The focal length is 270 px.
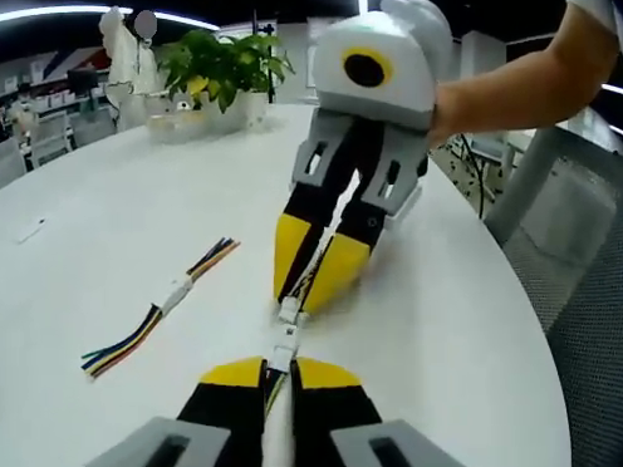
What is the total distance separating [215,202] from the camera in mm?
294

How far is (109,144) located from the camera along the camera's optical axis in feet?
2.140

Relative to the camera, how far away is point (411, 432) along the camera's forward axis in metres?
0.051

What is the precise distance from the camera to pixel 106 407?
0.085 m

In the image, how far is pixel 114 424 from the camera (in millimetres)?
78

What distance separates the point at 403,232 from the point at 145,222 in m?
0.275

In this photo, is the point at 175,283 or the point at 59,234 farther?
the point at 59,234

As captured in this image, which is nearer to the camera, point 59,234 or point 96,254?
point 96,254

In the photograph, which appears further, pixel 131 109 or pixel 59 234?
pixel 131 109

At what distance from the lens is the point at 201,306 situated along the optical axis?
160 millimetres

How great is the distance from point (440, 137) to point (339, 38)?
0.426 feet

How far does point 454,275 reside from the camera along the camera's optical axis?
207mm

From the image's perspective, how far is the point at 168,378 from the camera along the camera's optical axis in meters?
0.112

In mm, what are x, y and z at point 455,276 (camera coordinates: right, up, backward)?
(127, -37, -206)

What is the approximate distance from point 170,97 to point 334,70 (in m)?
0.738

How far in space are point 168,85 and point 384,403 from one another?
0.834 meters

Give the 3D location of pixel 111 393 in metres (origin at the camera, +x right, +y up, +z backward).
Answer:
(-0.105, -0.088, -0.093)
